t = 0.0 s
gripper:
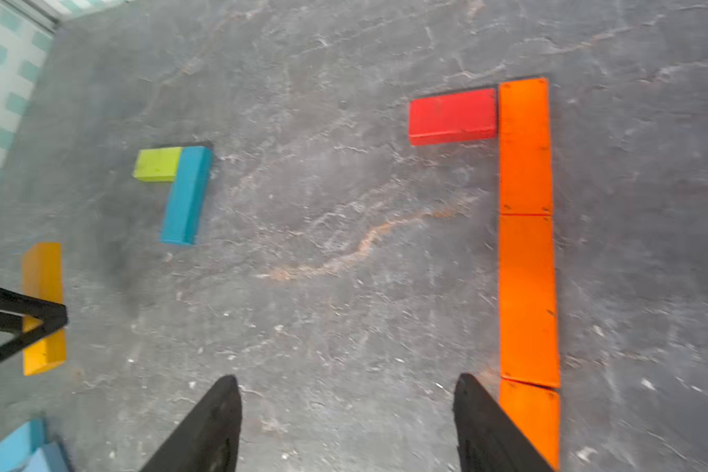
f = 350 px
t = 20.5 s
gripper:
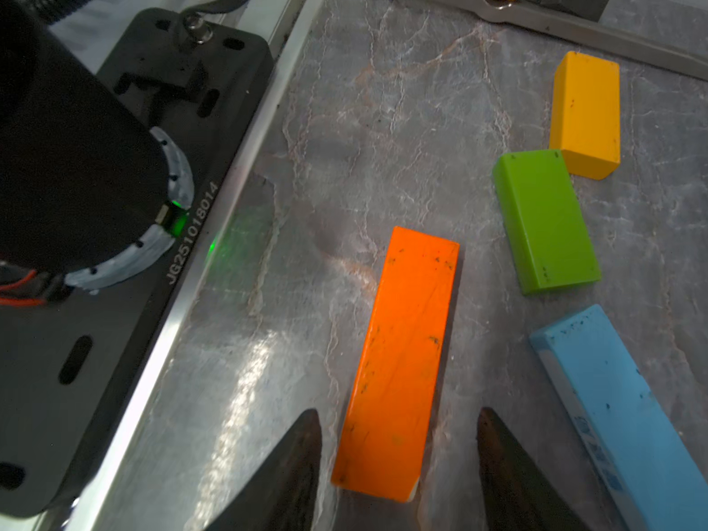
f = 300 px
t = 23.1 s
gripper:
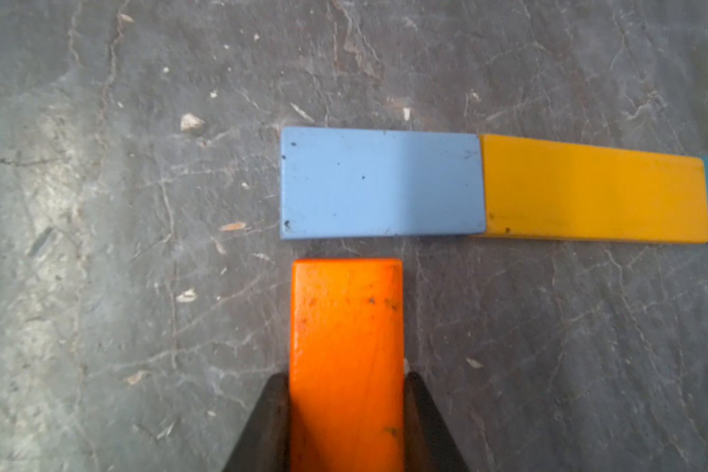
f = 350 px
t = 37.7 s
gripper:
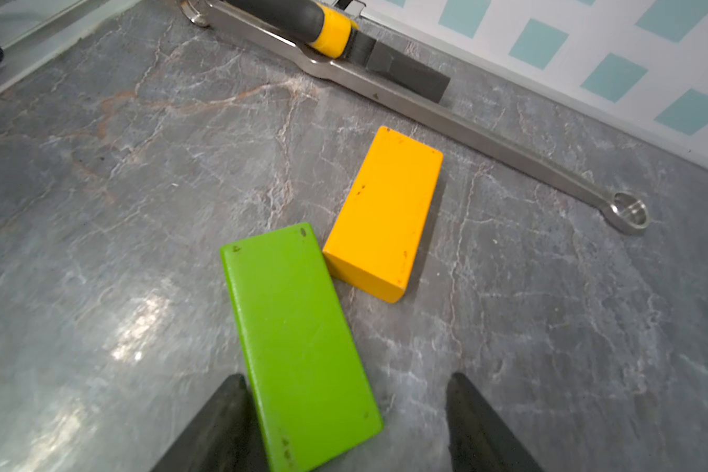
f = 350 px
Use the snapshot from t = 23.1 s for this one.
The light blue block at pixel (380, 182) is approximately 28 millimeters in width.
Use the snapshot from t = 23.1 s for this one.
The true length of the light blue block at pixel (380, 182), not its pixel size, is 59 millimeters.
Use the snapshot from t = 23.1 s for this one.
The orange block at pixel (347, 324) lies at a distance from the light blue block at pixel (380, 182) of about 37 millimeters.
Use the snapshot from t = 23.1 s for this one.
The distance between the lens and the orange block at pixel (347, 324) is 87 millimeters.
